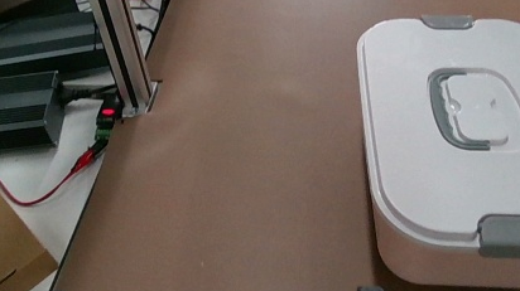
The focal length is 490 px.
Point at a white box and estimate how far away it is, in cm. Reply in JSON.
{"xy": [497, 184], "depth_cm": 45.5}
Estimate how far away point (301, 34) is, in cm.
88.3
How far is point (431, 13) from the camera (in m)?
0.905
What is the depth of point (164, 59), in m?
0.860
